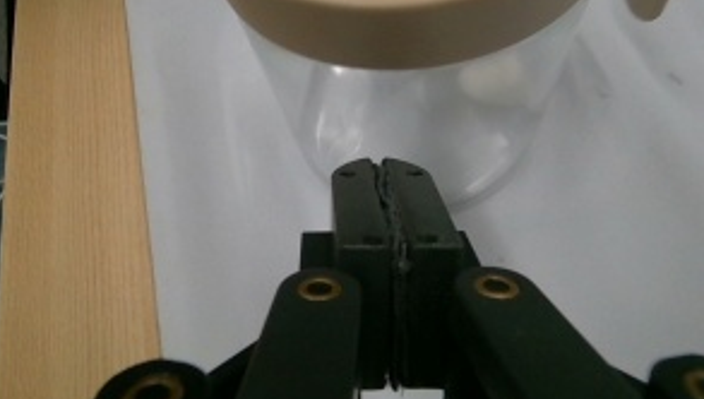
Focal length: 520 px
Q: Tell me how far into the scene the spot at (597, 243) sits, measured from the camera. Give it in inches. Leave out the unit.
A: 6.0
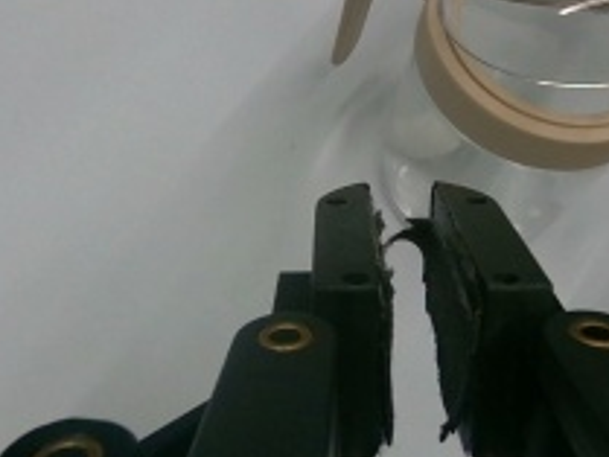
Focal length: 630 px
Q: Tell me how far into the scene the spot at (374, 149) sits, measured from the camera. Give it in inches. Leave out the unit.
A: 10.7
